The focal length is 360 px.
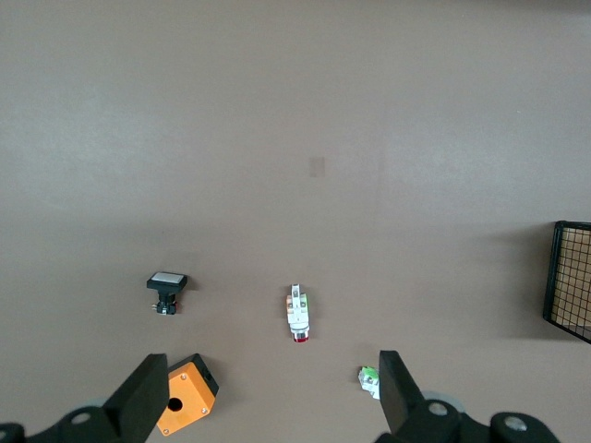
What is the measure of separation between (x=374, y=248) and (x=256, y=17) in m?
0.380

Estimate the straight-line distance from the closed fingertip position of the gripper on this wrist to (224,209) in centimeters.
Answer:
39.9

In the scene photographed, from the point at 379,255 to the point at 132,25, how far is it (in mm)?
496

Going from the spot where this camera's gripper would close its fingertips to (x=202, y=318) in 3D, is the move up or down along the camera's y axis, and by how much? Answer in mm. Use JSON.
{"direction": "down", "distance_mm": 84}

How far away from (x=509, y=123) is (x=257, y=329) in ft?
1.622

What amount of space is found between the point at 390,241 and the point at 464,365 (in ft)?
0.774

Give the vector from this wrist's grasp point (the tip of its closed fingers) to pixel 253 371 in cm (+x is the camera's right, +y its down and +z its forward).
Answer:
(-6.1, 17.0, 40.4)

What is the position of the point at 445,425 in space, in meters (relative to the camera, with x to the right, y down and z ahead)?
(0.040, 0.055, 0.097)

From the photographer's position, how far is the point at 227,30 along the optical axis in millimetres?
513

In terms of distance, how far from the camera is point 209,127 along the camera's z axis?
527mm

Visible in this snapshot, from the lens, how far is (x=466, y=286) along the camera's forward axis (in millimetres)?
554

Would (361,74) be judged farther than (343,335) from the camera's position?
No

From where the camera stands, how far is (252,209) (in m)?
0.541

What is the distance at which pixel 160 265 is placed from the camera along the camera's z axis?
0.549 m

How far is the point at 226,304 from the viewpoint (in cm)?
55.6

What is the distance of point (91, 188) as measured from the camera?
0.536 m

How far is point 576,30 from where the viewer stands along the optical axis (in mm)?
515

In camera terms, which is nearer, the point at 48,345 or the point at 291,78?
the point at 291,78

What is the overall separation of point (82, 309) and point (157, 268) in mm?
138

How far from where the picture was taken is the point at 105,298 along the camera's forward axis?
1.820 feet

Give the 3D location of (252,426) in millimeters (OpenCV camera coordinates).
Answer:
(-75, 328, 579)

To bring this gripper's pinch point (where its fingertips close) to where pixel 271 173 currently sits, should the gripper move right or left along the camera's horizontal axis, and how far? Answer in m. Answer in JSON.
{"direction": "left", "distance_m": 0.031}

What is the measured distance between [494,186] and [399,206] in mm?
147

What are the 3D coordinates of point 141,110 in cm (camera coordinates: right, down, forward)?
(-23.1, -17.0, 52.4)
